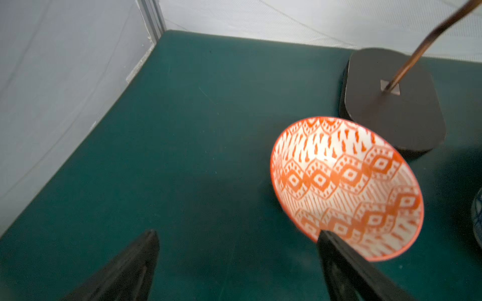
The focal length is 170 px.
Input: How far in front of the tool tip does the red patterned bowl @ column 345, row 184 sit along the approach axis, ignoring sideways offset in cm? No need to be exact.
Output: Looks like 7 cm.
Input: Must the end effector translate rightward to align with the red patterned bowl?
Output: Yes
